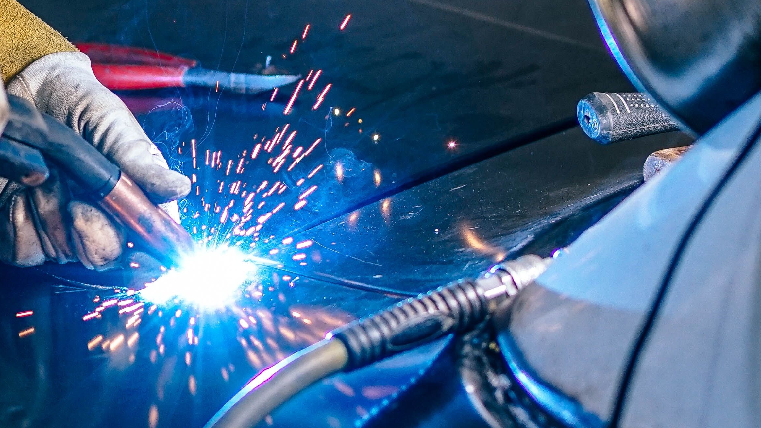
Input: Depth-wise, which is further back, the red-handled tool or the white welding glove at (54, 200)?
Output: The red-handled tool.
